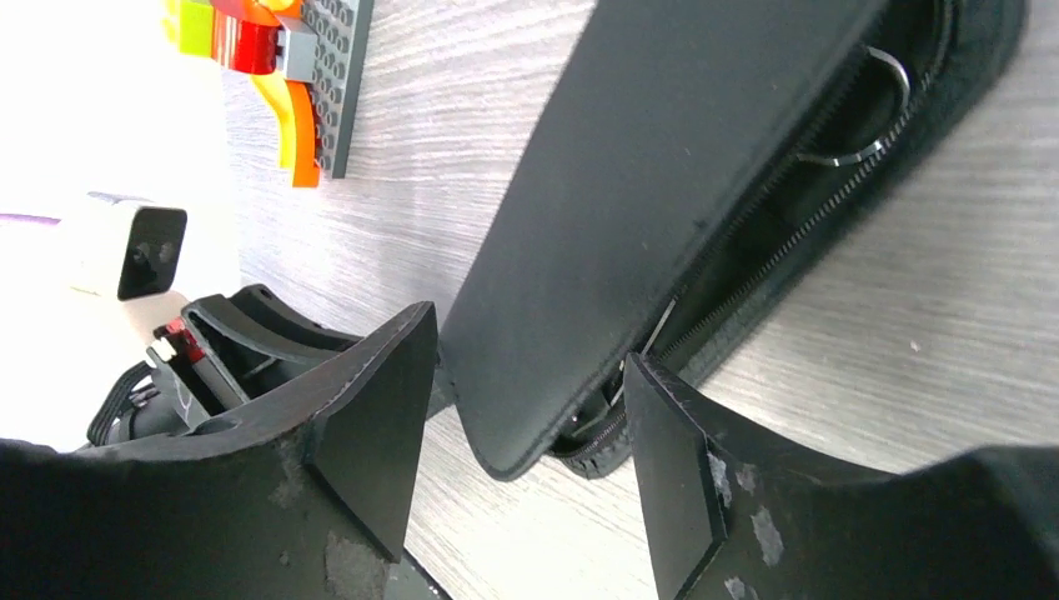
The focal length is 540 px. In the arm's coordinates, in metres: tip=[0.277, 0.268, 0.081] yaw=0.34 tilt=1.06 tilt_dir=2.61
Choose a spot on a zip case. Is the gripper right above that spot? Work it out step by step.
Zip case: at (637, 271)
Going straight down, the gripper lands at: (617, 342)
Error right in the image ≈ 0.007 m
Error up in the image ≈ 0.023 m
Image right, in the arm's axes = (cos(yaw), sin(yaw)) = (cos(0.34), sin(0.34)) = (0.943, 0.333)
Image up, in the arm's axes = (-sin(yaw), cos(yaw)) = (-0.333, 0.943)
Move = error right × image right + error up × image up = 0.007 × (0.943, 0.333) + 0.023 × (-0.333, 0.943) = (-0.001, 0.024) m
Goal = tip + move = (0.277, 0.268) + (-0.001, 0.024) = (0.276, 0.292) m
Length of the move = √((-0.001)² + 0.024²) = 0.024 m
Lined up (within 0.02 m)? 0.024 ≥ 0.02, so no
